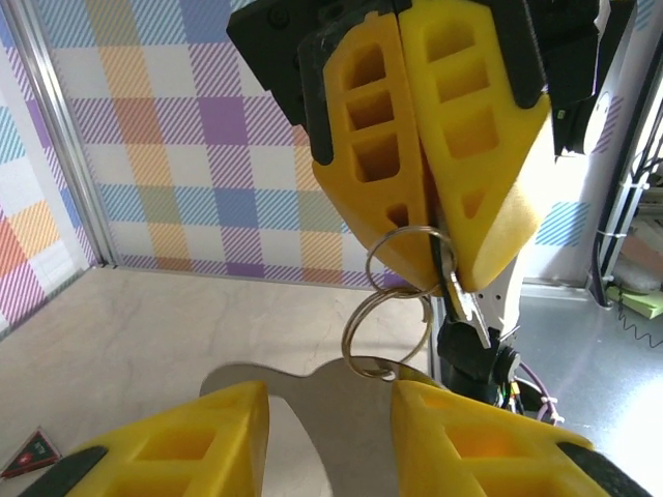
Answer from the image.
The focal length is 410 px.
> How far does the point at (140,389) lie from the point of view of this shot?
23.0 inches.
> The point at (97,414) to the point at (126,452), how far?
23.4 inches.
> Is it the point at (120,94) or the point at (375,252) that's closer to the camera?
The point at (375,252).
